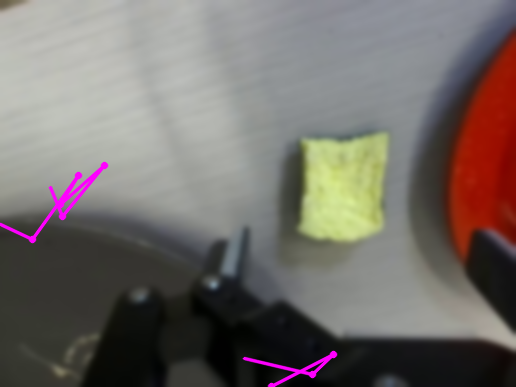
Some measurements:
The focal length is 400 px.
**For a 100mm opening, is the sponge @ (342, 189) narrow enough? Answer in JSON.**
{"result": true}

